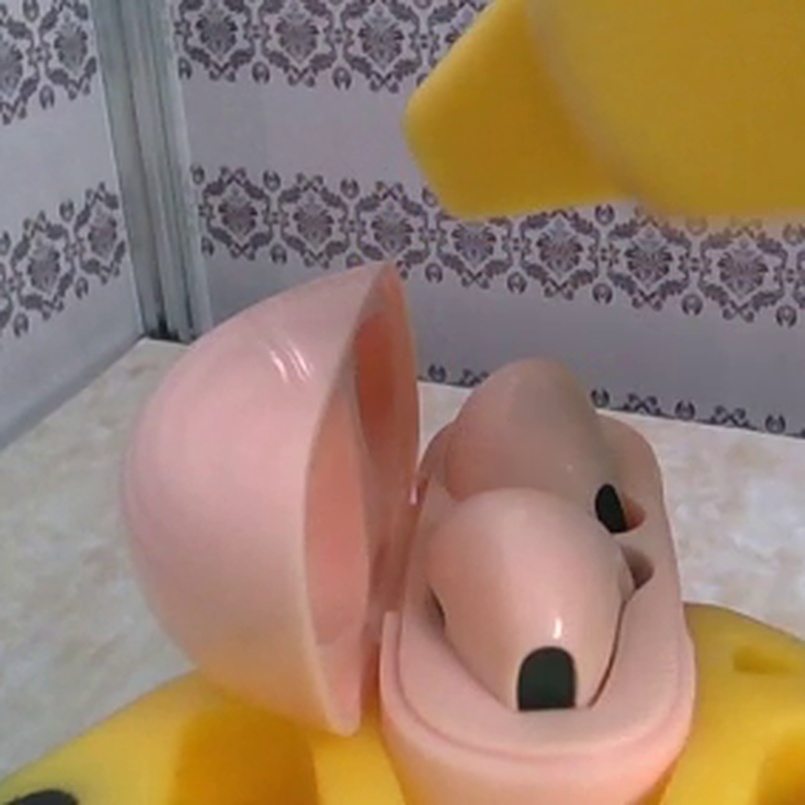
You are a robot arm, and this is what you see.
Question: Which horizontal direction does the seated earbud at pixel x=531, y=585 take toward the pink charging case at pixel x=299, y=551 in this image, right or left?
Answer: left

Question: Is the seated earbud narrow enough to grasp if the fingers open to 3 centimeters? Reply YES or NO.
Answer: YES

